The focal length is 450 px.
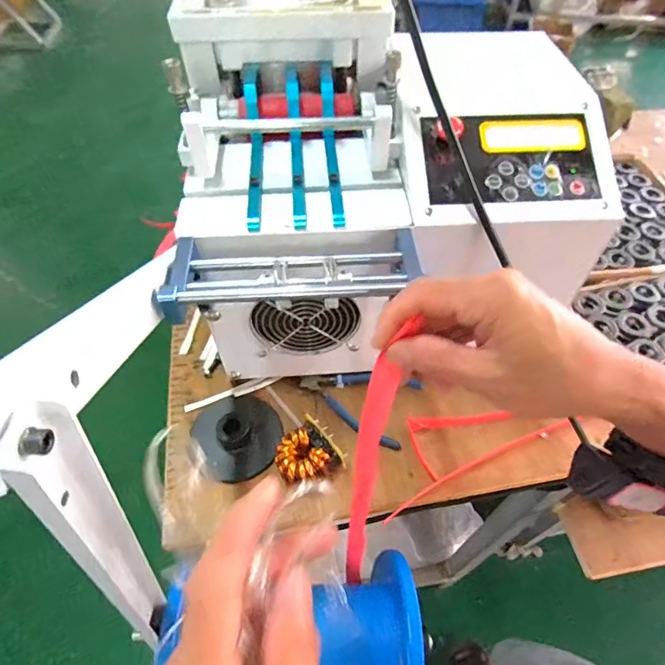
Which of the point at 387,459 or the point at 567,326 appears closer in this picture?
the point at 567,326

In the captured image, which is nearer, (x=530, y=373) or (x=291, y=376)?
(x=530, y=373)

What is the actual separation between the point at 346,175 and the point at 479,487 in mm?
359

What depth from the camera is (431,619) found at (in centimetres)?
118.1

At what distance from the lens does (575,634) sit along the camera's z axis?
3.696 feet

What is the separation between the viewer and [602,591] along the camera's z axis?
1.136 meters

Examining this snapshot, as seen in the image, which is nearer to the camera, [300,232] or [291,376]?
[300,232]

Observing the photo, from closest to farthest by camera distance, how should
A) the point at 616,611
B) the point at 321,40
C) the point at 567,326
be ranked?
1. the point at 567,326
2. the point at 321,40
3. the point at 616,611

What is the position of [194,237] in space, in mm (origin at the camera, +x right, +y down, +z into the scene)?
(-114, -77, 379)

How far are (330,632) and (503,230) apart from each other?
0.415 meters

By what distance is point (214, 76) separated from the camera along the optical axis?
46.2 centimetres

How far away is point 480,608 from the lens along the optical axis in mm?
1200

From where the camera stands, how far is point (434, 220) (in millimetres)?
387

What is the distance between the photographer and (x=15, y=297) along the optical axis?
1.876m

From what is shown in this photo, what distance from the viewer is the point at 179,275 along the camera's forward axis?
1.146 ft

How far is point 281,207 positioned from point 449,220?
0.146 meters

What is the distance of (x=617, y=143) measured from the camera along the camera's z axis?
55.61 inches

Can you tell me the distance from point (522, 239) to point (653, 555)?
50.6cm

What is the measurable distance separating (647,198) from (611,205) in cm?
61.1

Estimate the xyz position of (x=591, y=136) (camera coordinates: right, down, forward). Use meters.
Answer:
(0.236, -0.178, 0.413)

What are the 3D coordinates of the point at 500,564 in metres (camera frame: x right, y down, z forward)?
(0.484, 0.669, 1.260)

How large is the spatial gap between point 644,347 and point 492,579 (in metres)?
0.918

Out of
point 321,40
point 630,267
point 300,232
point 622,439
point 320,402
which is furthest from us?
point 630,267
